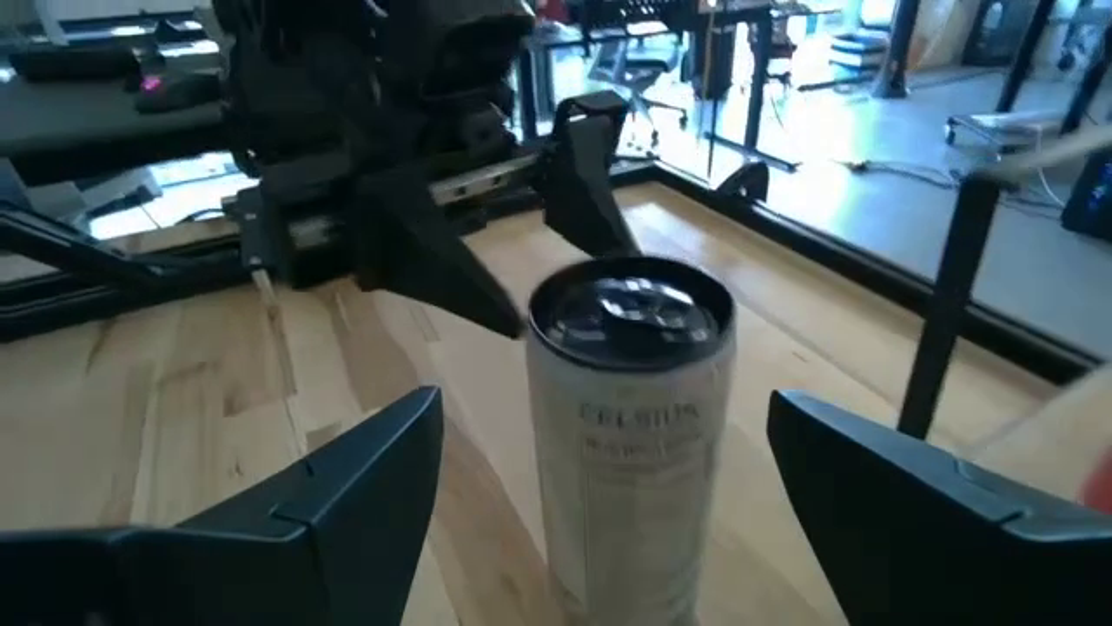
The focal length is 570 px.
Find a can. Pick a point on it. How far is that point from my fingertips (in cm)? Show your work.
Where the fingertips would meet: at (621, 410), depth ≈ 10.9 cm
Can: at (631, 339), depth ≈ 14.0 cm
Forward = object depth - fingertip depth = 14.0 - 10.9 = 3.1 cm
Right of the fingertips ≈ 0.6 cm
Down from the fingertips ≈ -1.2 cm
Straight-line distance = sqrt(forward^2 + right^2 + down^2) = sqrt(3.1^2 + 0.6^2 + (-1.2)^2) = 3.4 cm
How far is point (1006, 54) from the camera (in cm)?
459.8
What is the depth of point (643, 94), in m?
3.602
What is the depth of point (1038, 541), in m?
0.054
